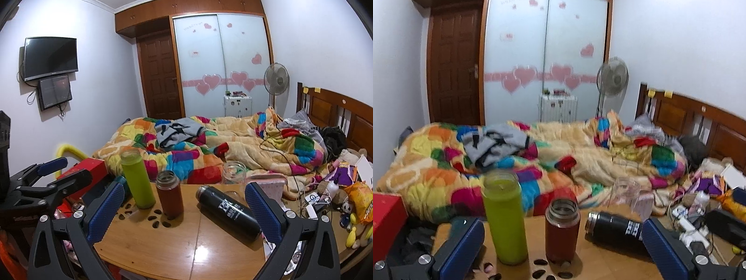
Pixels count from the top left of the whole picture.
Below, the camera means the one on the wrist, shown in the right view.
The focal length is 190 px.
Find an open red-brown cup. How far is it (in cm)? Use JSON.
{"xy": [562, 231], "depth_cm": 29.7}
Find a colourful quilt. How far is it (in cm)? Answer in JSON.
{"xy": [533, 163], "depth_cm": 77.5}
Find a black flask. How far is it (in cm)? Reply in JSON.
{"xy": [614, 228], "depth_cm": 36.4}
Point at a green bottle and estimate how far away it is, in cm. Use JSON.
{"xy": [505, 218], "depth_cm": 27.2}
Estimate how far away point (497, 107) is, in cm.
208.9
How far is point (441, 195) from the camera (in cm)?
52.0
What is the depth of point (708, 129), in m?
1.06
